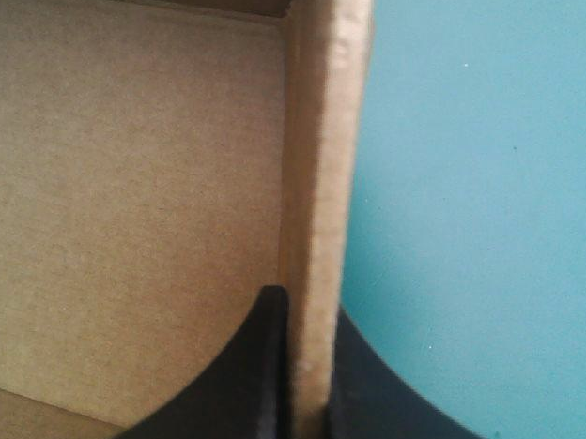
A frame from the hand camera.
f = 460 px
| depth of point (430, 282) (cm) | 29.3 |
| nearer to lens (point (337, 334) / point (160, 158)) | point (337, 334) |
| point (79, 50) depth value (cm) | 16.6 |
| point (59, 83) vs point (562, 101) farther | point (562, 101) |
